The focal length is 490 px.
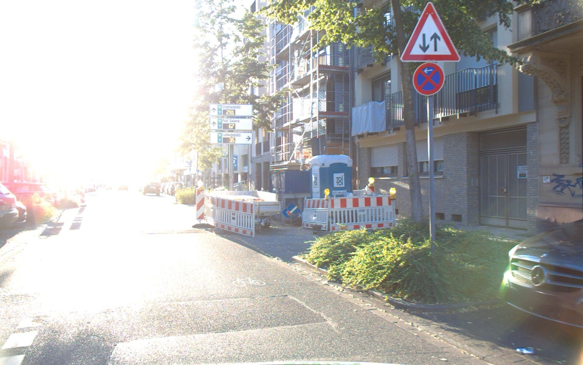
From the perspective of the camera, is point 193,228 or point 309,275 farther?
point 193,228

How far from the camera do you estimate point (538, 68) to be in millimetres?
11661

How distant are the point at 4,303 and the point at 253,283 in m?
3.34

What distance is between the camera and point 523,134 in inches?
553

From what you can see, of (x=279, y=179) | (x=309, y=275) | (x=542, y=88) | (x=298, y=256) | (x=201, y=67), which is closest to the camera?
(x=309, y=275)

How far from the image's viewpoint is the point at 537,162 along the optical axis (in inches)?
511

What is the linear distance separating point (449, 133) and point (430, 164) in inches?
69.5

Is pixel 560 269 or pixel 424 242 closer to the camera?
pixel 560 269

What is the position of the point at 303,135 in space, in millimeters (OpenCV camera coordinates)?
(354, -2196, 25650)

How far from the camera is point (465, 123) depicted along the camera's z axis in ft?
51.2

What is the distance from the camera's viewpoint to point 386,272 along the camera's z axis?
6540mm

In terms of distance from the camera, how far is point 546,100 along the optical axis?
12748 mm

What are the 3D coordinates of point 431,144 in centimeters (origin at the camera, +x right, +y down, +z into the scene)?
(488, -120, 1773)

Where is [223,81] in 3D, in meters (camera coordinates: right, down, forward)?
(-3.28, -4.23, 22.22)

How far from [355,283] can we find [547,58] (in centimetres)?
800

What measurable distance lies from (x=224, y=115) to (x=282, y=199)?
15.5ft

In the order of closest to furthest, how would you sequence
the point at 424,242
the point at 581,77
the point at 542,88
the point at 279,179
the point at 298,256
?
the point at 424,242 → the point at 298,256 → the point at 581,77 → the point at 542,88 → the point at 279,179

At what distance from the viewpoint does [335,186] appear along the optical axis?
16.0m

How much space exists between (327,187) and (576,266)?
454 inches

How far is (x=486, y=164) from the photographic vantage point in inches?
612

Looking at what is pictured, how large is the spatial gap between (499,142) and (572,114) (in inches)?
121

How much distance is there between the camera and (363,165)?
882 inches

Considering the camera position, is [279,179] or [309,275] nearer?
[309,275]
